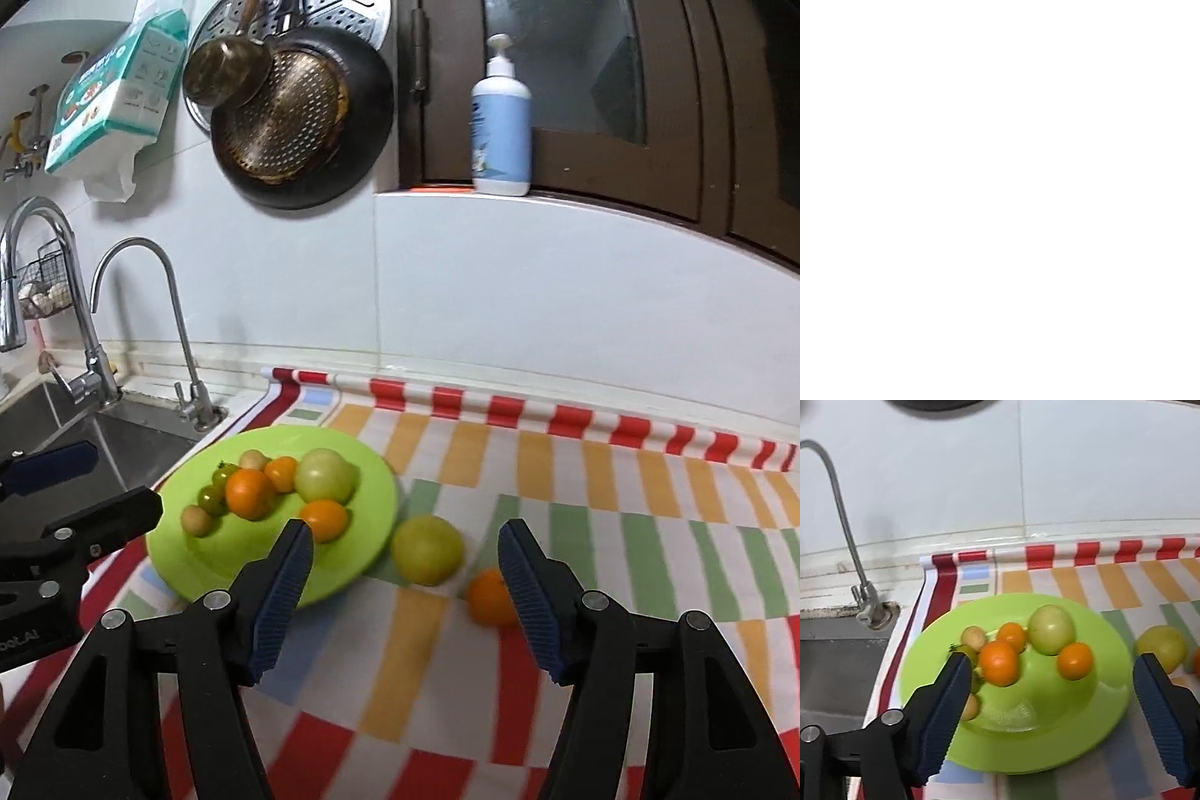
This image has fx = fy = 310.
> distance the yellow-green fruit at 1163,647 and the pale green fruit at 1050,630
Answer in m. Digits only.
0.107
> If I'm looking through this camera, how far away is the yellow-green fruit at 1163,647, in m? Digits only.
0.244
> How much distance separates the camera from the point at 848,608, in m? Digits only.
0.436
